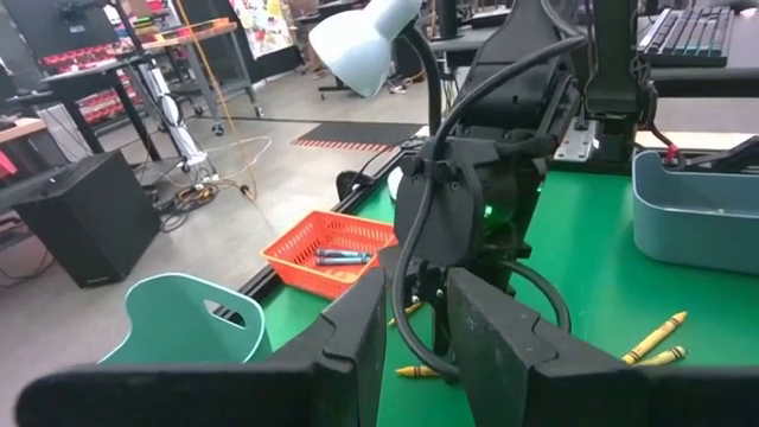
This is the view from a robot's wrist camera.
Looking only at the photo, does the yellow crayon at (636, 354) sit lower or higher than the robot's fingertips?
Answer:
In the photo, the yellow crayon at (636, 354) appears lower than the robot's fingertips.
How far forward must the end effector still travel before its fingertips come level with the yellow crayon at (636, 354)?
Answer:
180 mm more.
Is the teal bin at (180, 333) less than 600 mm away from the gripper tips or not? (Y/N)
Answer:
Y
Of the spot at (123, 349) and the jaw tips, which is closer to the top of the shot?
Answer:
The jaw tips are nearer the top of the shot than the spot at (123, 349).
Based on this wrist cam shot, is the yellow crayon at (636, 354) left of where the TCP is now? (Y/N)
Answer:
N
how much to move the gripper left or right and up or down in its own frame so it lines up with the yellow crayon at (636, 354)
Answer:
Move 214 mm right and 174 mm down.
